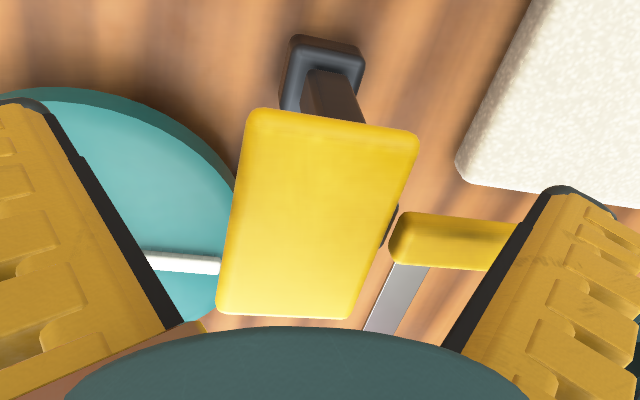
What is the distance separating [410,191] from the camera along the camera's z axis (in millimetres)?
289

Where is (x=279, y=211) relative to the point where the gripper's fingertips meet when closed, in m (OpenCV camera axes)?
(-0.007, 0.004, 0.004)

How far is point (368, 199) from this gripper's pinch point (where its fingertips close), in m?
0.018

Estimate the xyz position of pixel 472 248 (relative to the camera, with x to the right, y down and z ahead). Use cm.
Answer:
(4.6, 1.5, 14.2)

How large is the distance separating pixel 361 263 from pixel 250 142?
0.052 meters

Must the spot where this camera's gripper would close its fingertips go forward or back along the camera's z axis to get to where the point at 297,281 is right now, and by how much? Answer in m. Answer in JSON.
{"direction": "forward", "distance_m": 0.021}

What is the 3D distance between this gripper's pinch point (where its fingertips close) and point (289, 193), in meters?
0.004

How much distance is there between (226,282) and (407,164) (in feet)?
0.202

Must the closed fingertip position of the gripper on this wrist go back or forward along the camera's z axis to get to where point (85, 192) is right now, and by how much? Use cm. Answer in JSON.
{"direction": "back", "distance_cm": 3.6}

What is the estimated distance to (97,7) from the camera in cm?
20.5

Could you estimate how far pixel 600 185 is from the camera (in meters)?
0.272

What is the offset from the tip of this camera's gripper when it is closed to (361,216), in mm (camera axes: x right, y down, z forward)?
(15, 6, 9)

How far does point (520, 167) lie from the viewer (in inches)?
10.09

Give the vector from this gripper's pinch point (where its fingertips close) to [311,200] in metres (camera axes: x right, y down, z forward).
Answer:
(0.002, 0.002, 0.003)

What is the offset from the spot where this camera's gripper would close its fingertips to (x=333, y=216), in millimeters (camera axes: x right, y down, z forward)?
(8, 6, 8)

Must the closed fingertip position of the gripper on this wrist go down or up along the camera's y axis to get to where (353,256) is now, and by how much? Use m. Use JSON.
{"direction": "down", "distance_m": 0.018}

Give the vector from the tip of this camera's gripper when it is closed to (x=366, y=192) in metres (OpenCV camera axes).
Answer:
(0.016, -0.001, 0.005)

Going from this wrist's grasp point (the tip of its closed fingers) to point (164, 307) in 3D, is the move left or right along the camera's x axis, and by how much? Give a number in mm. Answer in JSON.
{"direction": "left", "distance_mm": 19}

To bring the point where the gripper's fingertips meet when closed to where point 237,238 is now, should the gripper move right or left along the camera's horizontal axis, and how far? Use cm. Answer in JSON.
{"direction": "left", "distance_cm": 1.8}

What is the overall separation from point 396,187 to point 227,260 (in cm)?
5.1
